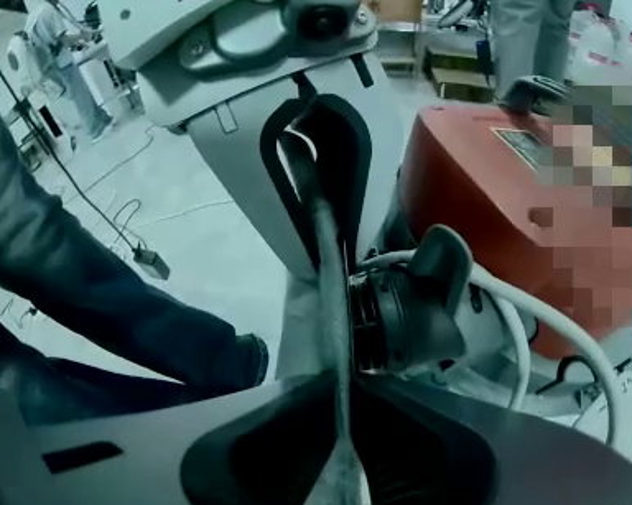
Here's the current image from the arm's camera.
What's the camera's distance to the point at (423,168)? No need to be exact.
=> 14 cm.
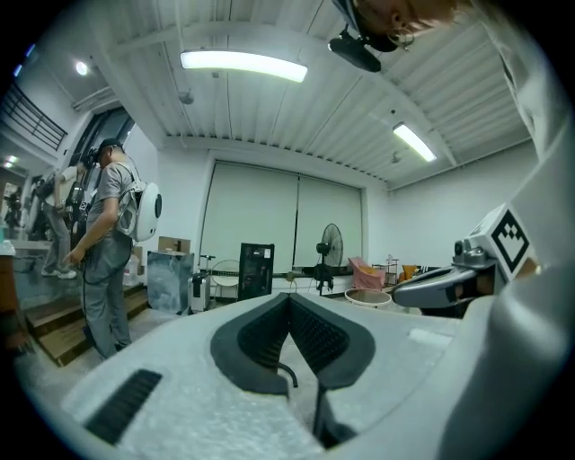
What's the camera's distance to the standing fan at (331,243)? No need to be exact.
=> 215 cm.
